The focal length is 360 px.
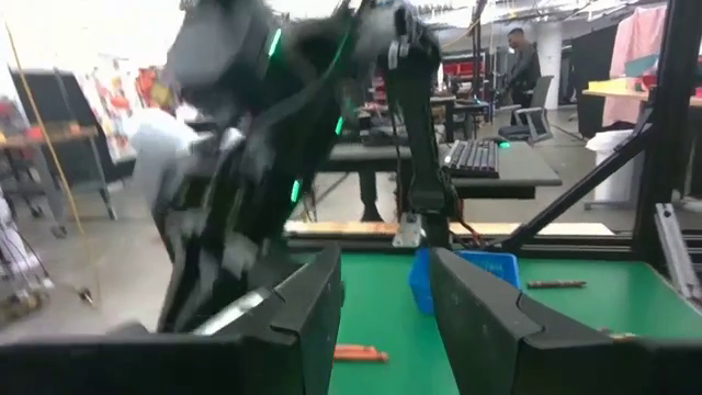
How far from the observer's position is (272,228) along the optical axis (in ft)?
0.83

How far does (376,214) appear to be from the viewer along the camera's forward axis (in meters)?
2.95

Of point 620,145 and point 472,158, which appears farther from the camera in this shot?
point 472,158

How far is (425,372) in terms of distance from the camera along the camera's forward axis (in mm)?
416

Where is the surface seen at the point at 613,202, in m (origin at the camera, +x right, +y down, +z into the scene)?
(2.130, 0.014, 2.889)

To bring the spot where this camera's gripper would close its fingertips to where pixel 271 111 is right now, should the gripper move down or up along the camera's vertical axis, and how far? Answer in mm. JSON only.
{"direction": "up", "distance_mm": 76}

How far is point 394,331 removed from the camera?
0.49 m

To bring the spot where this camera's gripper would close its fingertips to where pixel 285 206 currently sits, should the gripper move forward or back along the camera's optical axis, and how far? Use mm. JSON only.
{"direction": "forward", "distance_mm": 144}

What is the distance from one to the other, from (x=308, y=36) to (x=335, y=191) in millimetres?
3736

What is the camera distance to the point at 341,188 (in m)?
4.03

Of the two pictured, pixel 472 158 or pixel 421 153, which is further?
pixel 472 158

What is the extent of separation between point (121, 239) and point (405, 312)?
357.9 centimetres

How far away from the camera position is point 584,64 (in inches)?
158.42

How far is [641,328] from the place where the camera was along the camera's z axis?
451mm

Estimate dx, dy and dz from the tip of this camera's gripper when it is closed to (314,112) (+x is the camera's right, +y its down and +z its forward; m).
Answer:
(-0.037, -0.079, 0.134)

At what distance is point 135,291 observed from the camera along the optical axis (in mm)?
2385

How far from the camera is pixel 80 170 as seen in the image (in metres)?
3.76

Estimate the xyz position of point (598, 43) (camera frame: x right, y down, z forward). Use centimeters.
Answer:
(267.9, -172.7, 385.6)

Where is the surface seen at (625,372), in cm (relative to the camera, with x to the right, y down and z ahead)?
(3.0, 1.9, 3.9)

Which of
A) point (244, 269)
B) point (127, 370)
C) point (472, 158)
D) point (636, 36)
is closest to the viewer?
point (127, 370)

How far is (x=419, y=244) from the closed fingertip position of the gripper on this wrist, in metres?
0.62

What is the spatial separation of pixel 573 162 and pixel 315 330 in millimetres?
4478

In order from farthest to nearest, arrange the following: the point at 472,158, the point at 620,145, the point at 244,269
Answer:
the point at 472,158, the point at 620,145, the point at 244,269

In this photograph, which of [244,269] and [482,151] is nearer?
[244,269]

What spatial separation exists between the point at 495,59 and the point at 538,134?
3.835 ft

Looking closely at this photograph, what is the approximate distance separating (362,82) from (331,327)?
0.24 metres

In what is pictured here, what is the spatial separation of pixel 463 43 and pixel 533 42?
2.676 ft
